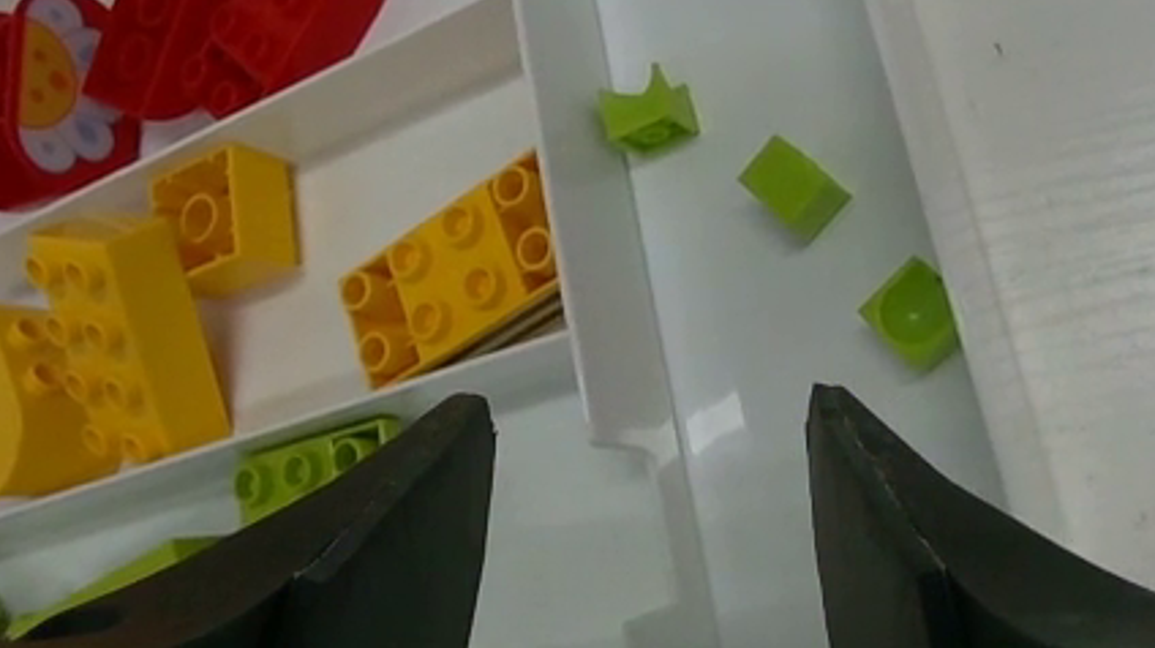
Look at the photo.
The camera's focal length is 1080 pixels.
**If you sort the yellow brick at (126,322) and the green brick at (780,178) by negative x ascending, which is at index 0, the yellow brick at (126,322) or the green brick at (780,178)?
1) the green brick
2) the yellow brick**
1

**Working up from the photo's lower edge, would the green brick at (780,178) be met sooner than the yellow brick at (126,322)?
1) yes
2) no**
2

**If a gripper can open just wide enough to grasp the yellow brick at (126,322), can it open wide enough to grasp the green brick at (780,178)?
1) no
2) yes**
2

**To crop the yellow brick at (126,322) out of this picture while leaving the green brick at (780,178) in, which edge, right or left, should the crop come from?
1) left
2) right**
1

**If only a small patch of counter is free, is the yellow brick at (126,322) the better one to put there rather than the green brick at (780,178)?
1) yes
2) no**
2

